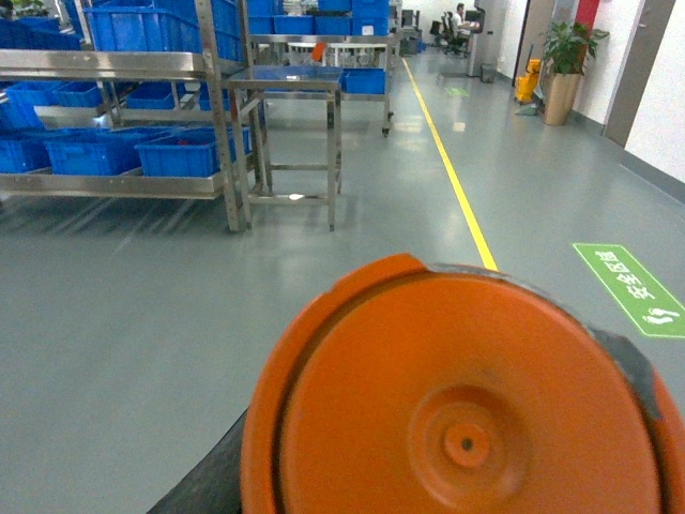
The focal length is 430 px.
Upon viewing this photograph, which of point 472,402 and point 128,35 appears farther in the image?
point 128,35

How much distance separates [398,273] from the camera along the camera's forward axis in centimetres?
8.5

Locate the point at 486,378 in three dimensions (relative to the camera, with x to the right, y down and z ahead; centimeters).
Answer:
(2.5, 2.1, 8.0)

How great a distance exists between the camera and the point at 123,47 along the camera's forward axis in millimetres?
1803

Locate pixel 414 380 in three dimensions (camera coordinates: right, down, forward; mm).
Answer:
(12, 21, 80)

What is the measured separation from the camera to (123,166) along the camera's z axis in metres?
2.233

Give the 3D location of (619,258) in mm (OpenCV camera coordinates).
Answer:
(1402, -44, 2224)

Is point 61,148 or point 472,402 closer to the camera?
point 472,402

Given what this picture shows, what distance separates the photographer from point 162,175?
83.48 inches

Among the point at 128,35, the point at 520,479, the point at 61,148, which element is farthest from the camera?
the point at 61,148

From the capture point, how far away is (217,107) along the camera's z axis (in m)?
2.008

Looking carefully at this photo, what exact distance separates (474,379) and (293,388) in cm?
3.4

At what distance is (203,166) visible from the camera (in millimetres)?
2096

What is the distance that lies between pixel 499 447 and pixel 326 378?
33 mm

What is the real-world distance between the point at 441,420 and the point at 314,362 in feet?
0.084

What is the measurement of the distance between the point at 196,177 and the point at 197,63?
0.520 meters

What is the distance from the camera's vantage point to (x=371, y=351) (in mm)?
82

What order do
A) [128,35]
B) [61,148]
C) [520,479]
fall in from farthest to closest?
[61,148] > [128,35] > [520,479]

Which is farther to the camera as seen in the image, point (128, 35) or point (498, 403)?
point (128, 35)

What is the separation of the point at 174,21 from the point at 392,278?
85.84 inches

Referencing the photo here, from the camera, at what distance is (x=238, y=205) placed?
8.397 feet

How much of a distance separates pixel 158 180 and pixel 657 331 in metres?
2.310

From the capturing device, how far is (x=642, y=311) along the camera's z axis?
183.4 centimetres
